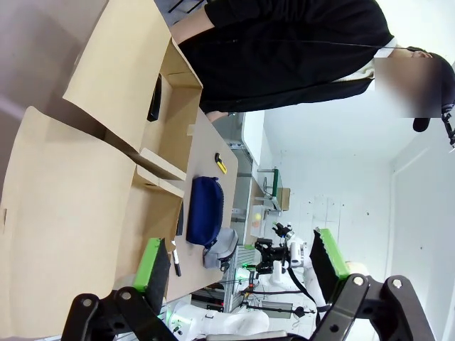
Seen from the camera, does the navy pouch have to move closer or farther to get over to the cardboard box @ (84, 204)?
Closer

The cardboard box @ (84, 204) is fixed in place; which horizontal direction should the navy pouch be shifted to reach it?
Left

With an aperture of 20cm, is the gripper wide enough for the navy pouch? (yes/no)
Yes

